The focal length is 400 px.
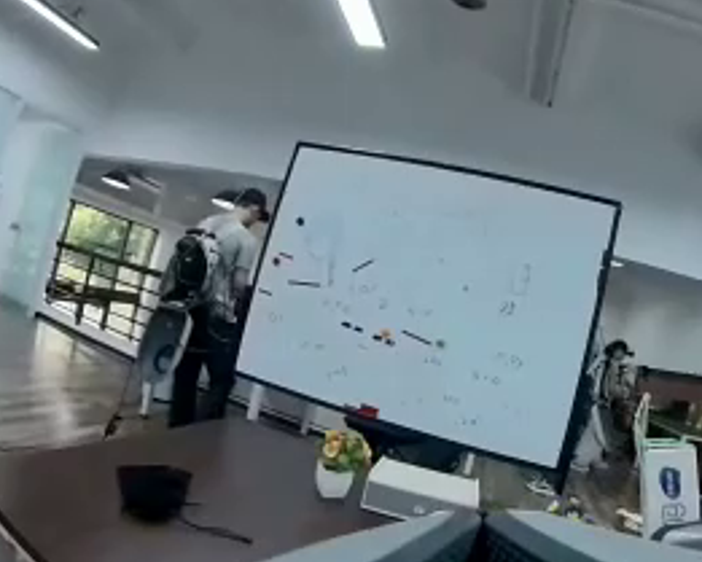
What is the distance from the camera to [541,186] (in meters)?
1.184

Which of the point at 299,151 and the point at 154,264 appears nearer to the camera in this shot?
the point at 299,151

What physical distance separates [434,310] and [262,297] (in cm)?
62.9

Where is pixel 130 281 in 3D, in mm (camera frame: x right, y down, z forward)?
(-2688, -28, 4950)

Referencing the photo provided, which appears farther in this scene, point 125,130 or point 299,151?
point 125,130

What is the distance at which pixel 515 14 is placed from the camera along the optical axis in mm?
2661

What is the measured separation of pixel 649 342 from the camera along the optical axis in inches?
128.80

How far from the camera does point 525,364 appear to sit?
3.637 ft

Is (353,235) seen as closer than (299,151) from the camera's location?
Yes

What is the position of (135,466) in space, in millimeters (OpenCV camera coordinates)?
(-434, 345, 746)

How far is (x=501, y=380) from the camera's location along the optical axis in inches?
44.43

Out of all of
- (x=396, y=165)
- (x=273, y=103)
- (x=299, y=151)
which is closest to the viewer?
(x=396, y=165)

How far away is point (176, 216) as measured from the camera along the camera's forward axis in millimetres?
5095

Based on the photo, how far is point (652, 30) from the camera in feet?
6.887

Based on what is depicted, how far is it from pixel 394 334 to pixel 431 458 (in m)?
0.482

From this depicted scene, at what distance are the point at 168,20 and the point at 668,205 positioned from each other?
546.3 cm

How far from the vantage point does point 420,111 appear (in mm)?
3589

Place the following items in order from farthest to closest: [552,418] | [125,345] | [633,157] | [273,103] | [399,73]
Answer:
[125,345], [273,103], [399,73], [633,157], [552,418]

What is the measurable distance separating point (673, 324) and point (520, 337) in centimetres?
336.7

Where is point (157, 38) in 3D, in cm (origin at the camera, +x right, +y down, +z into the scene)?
(-246.5, -290.1, 465.6)

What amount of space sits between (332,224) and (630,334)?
3486 millimetres

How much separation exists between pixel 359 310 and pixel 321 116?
10.055 feet

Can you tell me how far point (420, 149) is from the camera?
3551 mm
